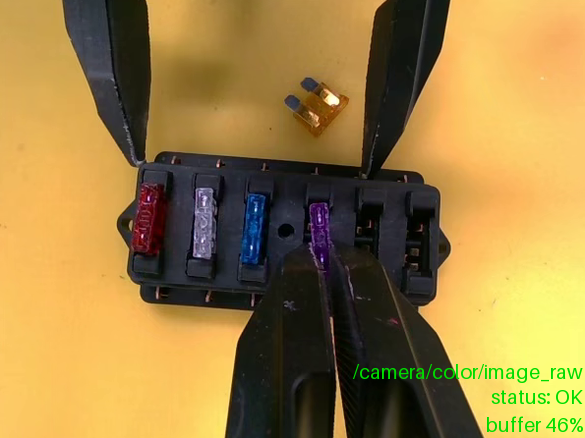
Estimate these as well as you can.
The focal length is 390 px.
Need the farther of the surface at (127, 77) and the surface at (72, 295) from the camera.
Of the surface at (127, 77) and the surface at (72, 295), the camera is farther from the surface at (72, 295).
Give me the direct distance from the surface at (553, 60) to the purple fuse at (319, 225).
The distance of the surface at (553, 60) from the purple fuse at (319, 225) is about 0.119 m.
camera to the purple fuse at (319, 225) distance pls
The camera is separated from the purple fuse at (319, 225) by 0.107 m.
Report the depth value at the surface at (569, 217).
From the lens, the surface at (569, 217) is about 0.141 m away.
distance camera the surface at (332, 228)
The camera sees the surface at (332, 228) at a depth of 0.111 m.
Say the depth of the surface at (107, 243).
The distance between the lens and the surface at (107, 243) is 0.132 m.
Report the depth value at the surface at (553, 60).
The camera sees the surface at (553, 60) at a depth of 0.147 m.
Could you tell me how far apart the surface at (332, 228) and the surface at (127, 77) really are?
The distance of the surface at (332, 228) from the surface at (127, 77) is about 0.073 m.
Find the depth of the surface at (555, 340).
Along the camera's viewing axis, the surface at (555, 340) is 0.135 m out.
